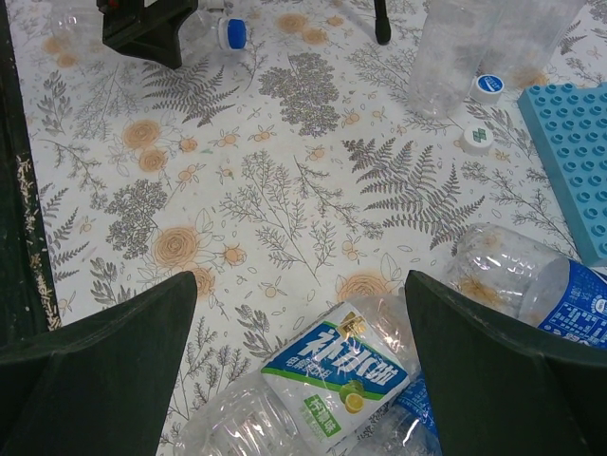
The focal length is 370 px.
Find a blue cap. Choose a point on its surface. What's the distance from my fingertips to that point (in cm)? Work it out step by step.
Where the fingertips would meet: at (300, 280), depth ≈ 14.9 cm
Blue cap: at (237, 28), depth ≈ 40.9 cm
Forward = object depth - fingertip depth = 40.9 - 14.9 = 26.0 cm
Right of the fingertips ≈ -7.2 cm
Down from the fingertips ≈ -24.3 cm
Straight-line distance = √(forward² + right² + down²) = √(26.0² + (-7.2)² + (-24.3)²) = 36.3 cm
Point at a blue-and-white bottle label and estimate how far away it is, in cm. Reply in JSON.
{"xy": [579, 318], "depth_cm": 23.5}
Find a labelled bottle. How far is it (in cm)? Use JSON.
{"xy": [405, 432], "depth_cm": 21.1}
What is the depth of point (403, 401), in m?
0.219
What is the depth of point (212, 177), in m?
0.367
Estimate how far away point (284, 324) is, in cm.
29.7
